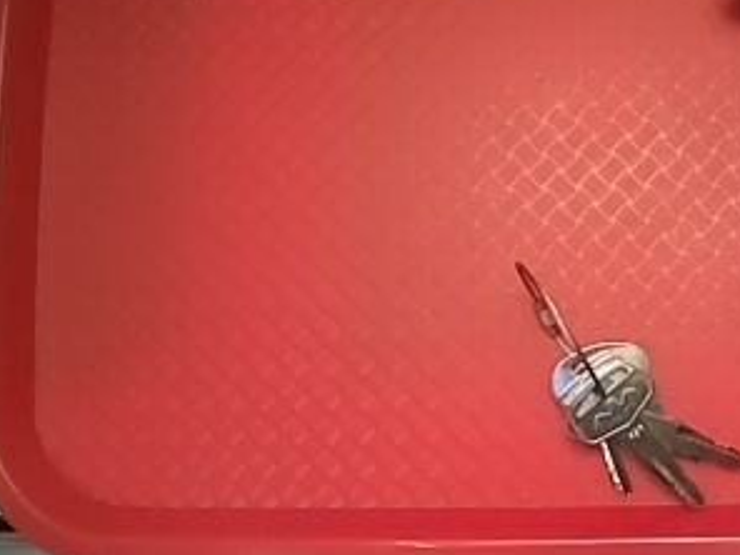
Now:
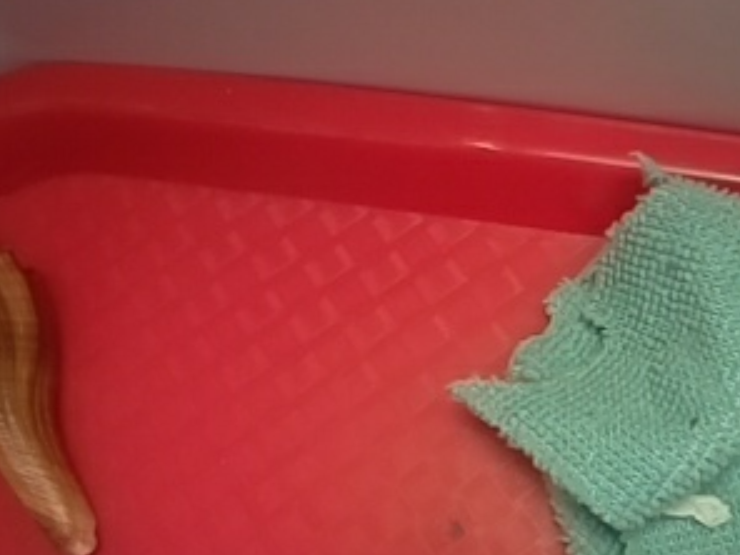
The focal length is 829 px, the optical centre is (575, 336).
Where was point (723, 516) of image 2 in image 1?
out of view
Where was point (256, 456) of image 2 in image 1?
out of view
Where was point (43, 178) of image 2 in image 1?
out of view
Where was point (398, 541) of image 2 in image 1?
out of view
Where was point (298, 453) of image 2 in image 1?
out of view
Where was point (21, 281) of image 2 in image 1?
out of view
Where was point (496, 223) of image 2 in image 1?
out of view
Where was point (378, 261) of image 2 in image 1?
out of view
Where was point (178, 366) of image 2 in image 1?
out of view
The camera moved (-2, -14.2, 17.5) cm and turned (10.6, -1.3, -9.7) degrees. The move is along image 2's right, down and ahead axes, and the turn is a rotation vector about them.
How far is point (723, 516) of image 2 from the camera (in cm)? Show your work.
Same point in image 1: out of view, so can't triangulate
Depth ≈ 14.3 cm
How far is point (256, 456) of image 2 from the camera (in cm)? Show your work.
Same point in image 1: out of view, so can't triangulate
Depth ≈ 16.0 cm
